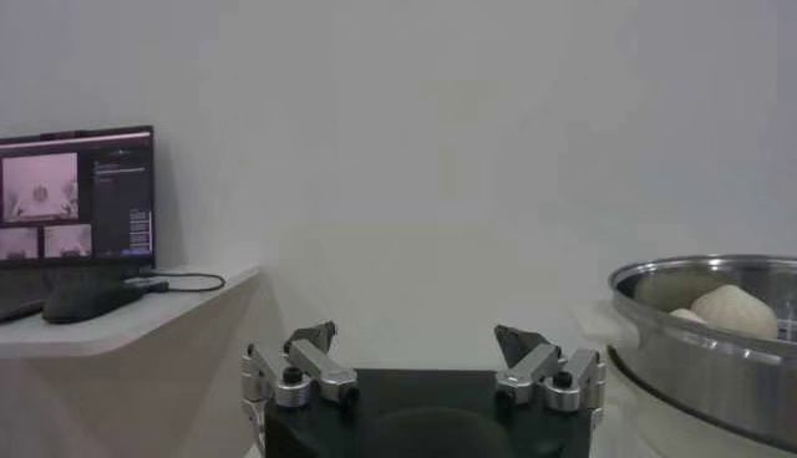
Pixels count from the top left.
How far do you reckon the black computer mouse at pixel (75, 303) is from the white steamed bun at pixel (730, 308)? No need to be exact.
72 centimeters
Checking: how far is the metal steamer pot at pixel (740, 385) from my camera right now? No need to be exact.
28 centimeters
